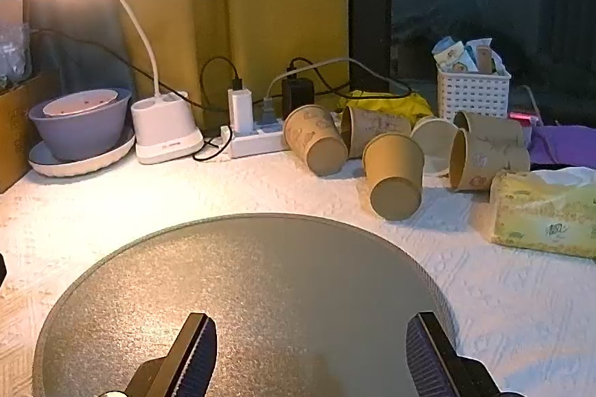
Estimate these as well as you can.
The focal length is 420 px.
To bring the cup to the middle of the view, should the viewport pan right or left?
right
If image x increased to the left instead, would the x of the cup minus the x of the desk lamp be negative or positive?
negative
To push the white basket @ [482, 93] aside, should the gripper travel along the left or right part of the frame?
right
